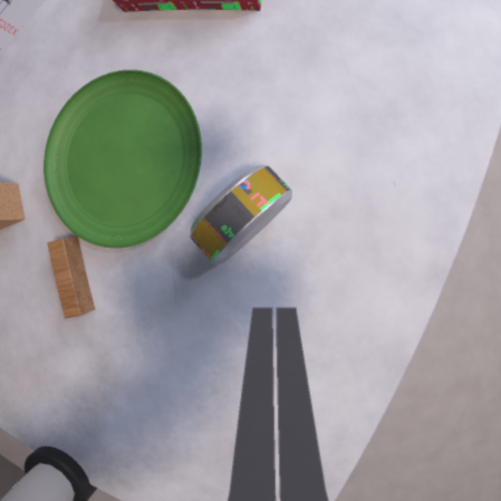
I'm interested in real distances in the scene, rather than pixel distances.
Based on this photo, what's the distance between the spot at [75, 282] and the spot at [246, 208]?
0.198 meters

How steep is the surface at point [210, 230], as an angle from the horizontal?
28 deg

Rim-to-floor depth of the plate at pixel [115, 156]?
0.012 meters

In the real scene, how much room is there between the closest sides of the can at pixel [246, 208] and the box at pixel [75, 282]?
0.133 meters

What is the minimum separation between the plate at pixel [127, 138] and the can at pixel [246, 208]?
0.026 meters

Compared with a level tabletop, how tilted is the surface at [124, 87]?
21 deg

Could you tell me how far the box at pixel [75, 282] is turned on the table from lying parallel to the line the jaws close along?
78 deg

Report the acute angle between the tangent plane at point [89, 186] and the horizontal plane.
0 deg

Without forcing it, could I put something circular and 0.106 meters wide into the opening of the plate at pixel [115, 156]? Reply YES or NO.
YES

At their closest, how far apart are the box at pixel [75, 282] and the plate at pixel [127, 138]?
0.005 meters

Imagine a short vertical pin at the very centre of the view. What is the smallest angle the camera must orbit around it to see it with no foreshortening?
80 deg

